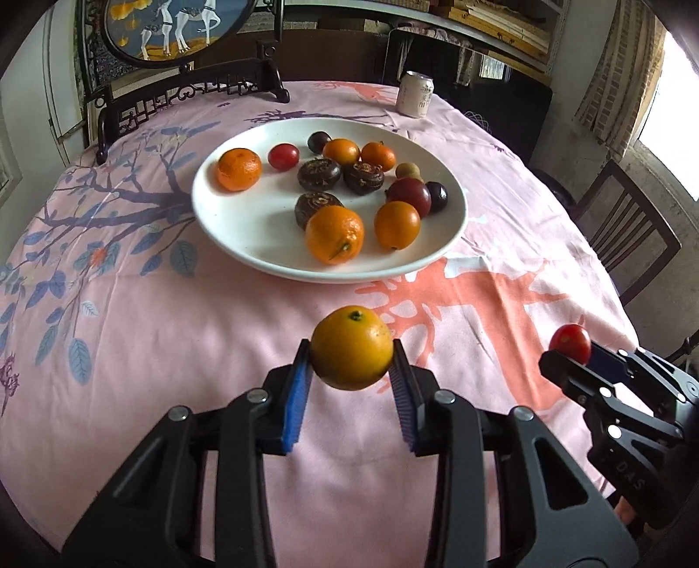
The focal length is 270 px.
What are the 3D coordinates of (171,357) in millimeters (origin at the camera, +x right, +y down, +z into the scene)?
(-118, 53, 144)

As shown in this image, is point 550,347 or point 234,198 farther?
point 234,198

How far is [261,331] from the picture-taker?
6.60 inches

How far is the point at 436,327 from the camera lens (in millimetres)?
184

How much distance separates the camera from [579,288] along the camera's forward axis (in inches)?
8.94

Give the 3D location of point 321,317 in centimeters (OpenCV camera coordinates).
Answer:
(-1.9, 2.7, 18.0)

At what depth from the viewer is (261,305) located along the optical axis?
17.8 centimetres

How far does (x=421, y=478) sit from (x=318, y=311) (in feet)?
0.424

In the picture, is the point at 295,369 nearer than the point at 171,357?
Yes

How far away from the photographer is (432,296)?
20.2 centimetres

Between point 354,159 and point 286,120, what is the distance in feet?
0.377

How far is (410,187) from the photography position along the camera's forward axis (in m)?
0.216

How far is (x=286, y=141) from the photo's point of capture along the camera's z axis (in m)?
0.290

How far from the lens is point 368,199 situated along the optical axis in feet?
0.826

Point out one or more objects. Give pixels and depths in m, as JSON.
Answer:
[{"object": "small red tomato", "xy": [283, 156], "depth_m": 0.249}, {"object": "drink can", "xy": [415, 95], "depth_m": 0.414}, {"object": "white plate", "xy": [227, 227], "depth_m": 0.199}, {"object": "yellow-orange citrus fruit", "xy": [351, 354], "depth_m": 0.099}]

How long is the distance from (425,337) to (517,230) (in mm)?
197

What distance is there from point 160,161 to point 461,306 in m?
0.403

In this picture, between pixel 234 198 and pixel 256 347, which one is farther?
pixel 234 198
